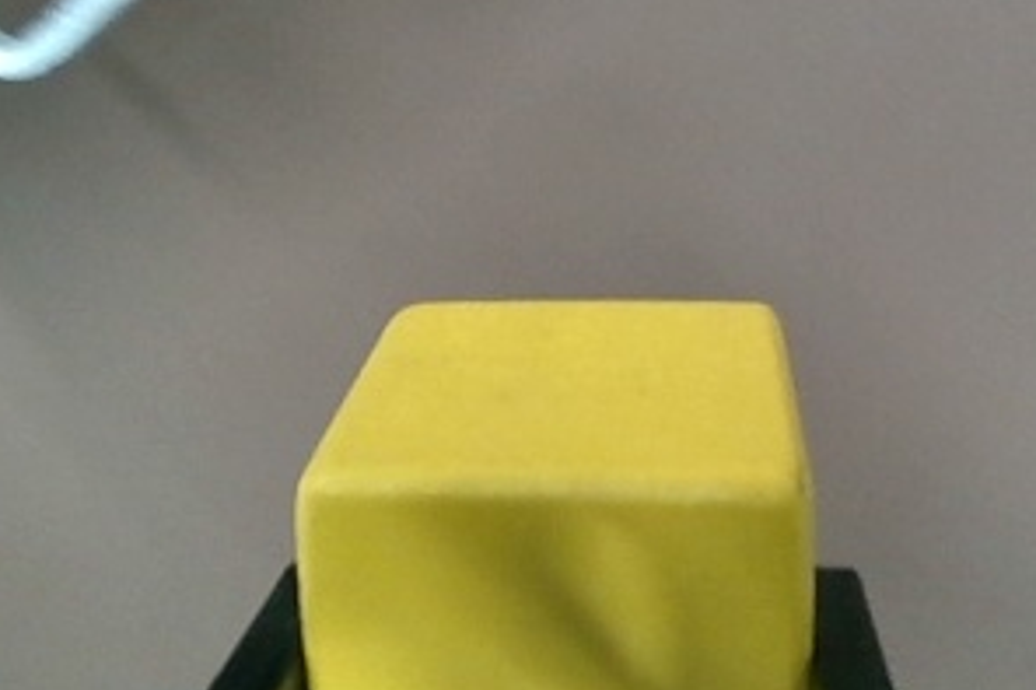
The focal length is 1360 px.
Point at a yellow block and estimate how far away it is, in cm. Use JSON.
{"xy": [558, 562], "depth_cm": 13.1}
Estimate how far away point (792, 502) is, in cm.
13.1
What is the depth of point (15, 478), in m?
0.519
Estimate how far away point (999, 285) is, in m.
0.476
